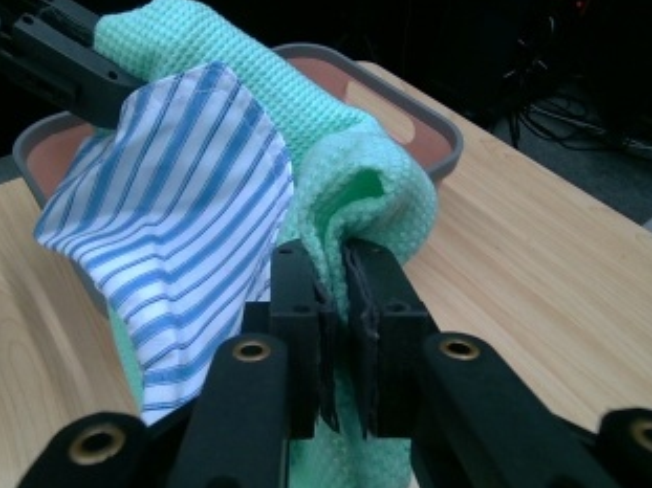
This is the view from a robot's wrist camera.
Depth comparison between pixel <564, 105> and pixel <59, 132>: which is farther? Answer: pixel <564, 105>
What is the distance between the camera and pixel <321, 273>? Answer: 3.7 inches
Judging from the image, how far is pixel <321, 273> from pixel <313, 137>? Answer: 2.0 inches
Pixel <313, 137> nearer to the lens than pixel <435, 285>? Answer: yes
